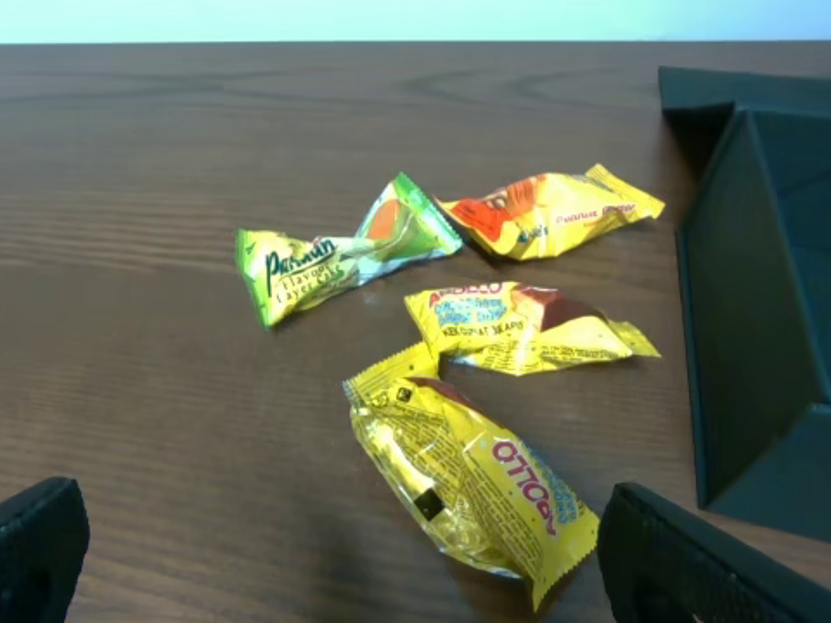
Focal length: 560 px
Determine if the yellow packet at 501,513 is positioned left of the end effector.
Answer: No
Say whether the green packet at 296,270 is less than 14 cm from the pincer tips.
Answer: No
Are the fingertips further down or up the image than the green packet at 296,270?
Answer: Down
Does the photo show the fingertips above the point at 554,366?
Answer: No
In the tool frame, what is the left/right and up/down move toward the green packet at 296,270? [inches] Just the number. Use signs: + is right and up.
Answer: (-0.8, -1.5)
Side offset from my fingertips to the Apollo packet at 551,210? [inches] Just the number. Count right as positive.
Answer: +4.7
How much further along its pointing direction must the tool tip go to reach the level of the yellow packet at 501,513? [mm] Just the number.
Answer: 77
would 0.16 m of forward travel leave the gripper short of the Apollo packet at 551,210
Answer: Yes
